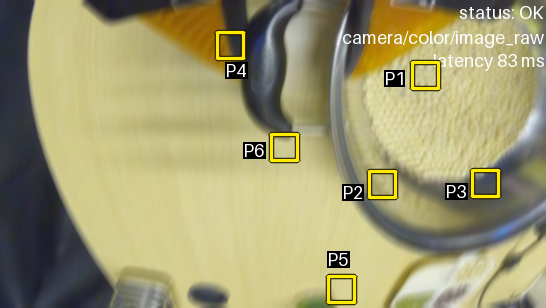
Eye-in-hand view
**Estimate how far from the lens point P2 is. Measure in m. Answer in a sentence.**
The camera depth at point P2 is 0.183 m.

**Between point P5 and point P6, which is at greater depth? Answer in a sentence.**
Between point P5 and point P6, the more distant from the lens is point P5.

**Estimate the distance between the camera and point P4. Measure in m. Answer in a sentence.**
The z-distance from the camera to point P4 is 0.112 m.

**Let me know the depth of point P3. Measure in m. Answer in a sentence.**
Measured from the camera, point P3 is 0.204 m away.

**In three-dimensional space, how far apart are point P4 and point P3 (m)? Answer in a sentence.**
Measured in 3D, the distance from point P4 to point P3 is 0.245 m.

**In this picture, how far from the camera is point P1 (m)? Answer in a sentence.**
Point P1 is at a depth of 0.180 m.

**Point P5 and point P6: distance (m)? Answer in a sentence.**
As the crow flies, point P5 to point P6 is 0.251 m.

